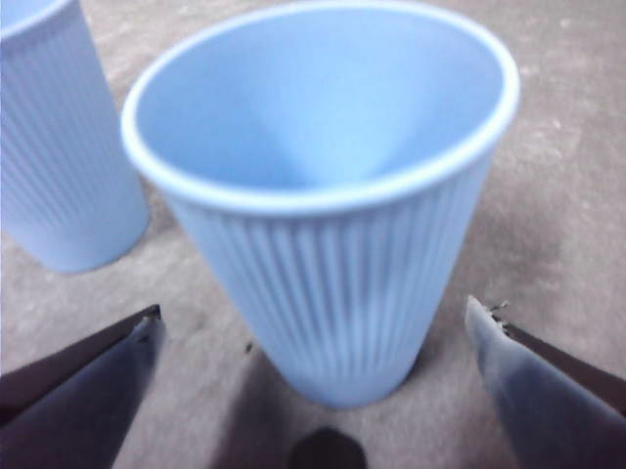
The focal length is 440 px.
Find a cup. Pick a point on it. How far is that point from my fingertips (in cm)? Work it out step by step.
Where the fingertips would meet: pixel (320, 318), depth ~ 13.4 cm
Cup: pixel (337, 220), depth ~ 7.3 cm
Forward = object depth - fingertip depth = 7.3 - 13.4 = -6.1 cm
Right of the fingertips ~ 0.3 cm
Down from the fingertips ~ -2.8 cm
Straight-line distance = sqrt(forward**2 + right**2 + down**2) = sqrt((-6.1)**2 + 0.3**2 + (-2.8)**2) = 6.7 cm
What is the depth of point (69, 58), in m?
0.15
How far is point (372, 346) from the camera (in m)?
0.11
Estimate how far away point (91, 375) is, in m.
0.09
